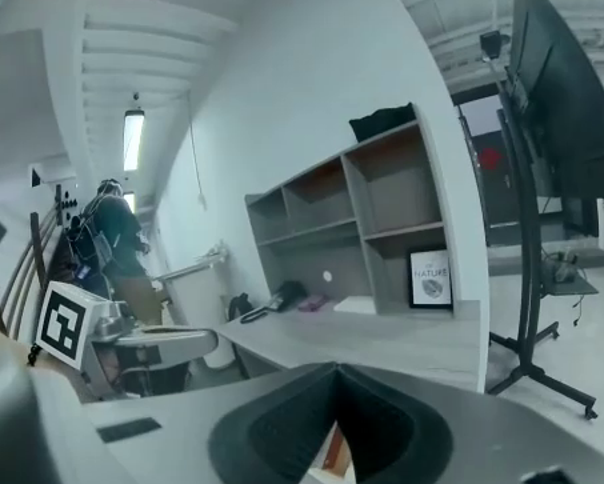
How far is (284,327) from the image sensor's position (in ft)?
2.423

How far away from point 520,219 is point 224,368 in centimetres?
209.1

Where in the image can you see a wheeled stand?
[528,267]

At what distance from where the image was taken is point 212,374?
1.261 metres

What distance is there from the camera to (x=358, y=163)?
2.133ft

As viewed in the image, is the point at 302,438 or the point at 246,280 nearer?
the point at 302,438

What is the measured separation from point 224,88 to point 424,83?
1364mm

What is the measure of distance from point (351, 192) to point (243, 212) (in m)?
0.886

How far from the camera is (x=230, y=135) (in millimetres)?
1275

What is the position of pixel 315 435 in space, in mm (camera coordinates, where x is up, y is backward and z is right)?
(-93, -71, 2)

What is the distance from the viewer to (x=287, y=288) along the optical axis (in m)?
1.015

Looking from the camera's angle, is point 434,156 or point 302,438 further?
point 434,156

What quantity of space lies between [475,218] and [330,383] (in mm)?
629

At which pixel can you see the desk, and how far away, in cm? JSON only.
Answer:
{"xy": [362, 340], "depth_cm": 49.3}

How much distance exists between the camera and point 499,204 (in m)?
2.490

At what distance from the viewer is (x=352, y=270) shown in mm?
809

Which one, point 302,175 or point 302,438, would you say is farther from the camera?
point 302,175

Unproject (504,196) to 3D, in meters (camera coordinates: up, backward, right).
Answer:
(0.955, -2.520, 3.651)

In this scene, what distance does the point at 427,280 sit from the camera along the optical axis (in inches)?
21.74
